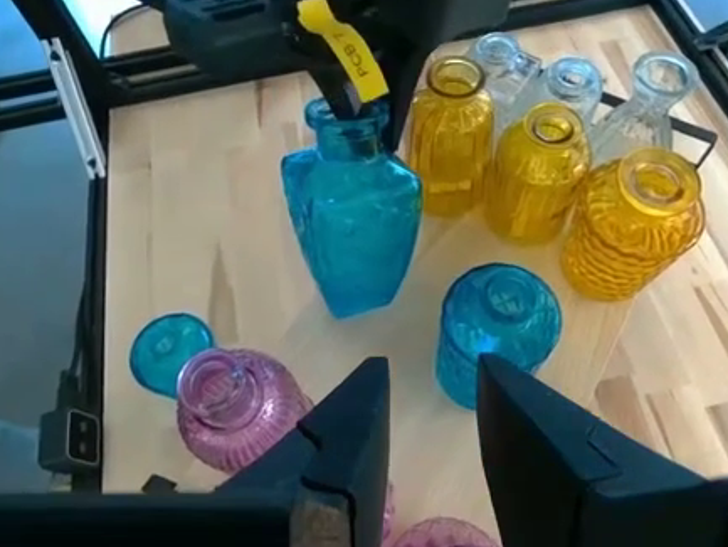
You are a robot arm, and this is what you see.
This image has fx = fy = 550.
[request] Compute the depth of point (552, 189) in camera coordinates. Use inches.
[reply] 13.4 in from the camera.
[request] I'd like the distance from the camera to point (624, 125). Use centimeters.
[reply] About 34.6 cm from the camera.
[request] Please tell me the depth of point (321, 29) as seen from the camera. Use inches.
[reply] The depth is 9.6 in.
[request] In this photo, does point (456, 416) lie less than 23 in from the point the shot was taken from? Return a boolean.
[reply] True
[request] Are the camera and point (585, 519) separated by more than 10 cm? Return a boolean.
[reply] False
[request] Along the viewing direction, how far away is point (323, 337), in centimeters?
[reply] Point (323, 337) sits about 37.7 cm away.
